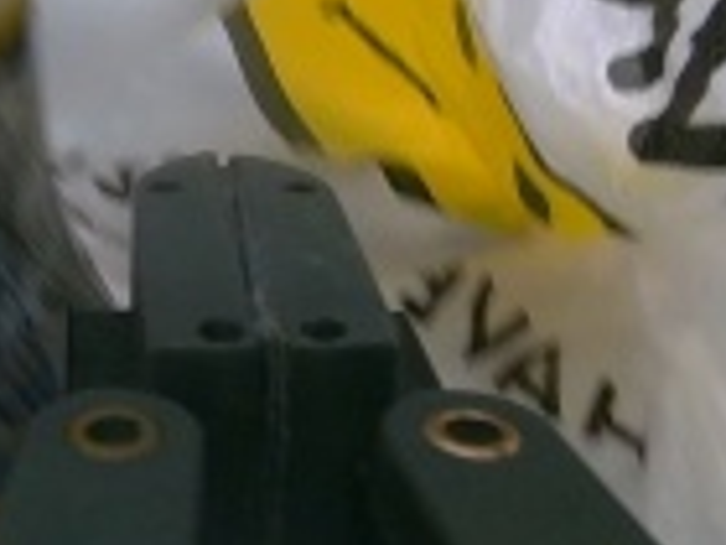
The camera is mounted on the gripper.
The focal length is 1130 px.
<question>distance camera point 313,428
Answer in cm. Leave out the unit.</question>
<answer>8.2</answer>
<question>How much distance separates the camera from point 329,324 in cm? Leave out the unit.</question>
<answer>8.5</answer>
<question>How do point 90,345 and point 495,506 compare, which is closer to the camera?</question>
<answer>point 495,506</answer>
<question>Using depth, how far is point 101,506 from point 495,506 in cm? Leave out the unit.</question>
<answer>2.2</answer>
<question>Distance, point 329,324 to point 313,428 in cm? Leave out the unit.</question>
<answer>0.8</answer>
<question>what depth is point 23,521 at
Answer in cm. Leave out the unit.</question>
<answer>6.1</answer>
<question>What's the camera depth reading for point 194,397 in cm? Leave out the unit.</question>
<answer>8.1</answer>
